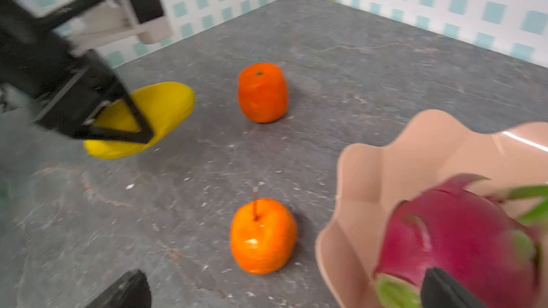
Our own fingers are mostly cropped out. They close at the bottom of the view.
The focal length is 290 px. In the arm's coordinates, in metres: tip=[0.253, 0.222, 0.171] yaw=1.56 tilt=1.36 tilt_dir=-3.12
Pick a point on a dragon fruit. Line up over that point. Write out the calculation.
Dragon fruit: at (450, 230)
Spot straight below the gripper: below the picture
Offset right in the picture ≈ 0.095 m
Offset up in the picture ≈ 0.055 m
Picture right, in the arm's axes = (cos(yaw), sin(yaw)) = (cos(1.56), sin(1.56)) = (0.011, 1.000)
Picture up, in the arm's axes = (-sin(yaw), cos(yaw)) = (-1.000, 0.011)
Move = offset right · picture right + offset up · picture up = 0.095 · (0.011, 1.000) + 0.055 · (-1.000, 0.011) = (-0.054, 0.096) m
Goal = tip + move = (0.253, 0.222) + (-0.054, 0.096) = (0.199, 0.318) m
Length of the move = √((-0.054)² + 0.096²) = 0.110 m
Lined up before moving (within 0.02 m)? 0.110 ≥ 0.02, so no
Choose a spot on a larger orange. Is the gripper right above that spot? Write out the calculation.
Larger orange: at (265, 229)
Spot straight below the gripper: below the picture
Offset right in the picture ≈ -0.028 m
Offset up in the picture ≈ 0.097 m
Picture right, in the arm's axes = (cos(yaw), sin(yaw)) = (cos(1.56), sin(1.56)) = (0.011, 1.000)
Picture up, in the arm's axes = (-sin(yaw), cos(yaw)) = (-1.000, 0.011)
Move = offset right · picture right + offset up · picture up = -0.028 · (0.011, 1.000) + 0.097 · (-1.000, 0.011) = (-0.097, -0.027) m
Goal = tip + move = (0.253, 0.222) + (-0.097, -0.027) = (0.156, 0.195) m
Length of the move = √((-0.097)² + (-0.027)²) = 0.101 m
Lined up (within 0.02 m)? 0.101 ≥ 0.02, so no
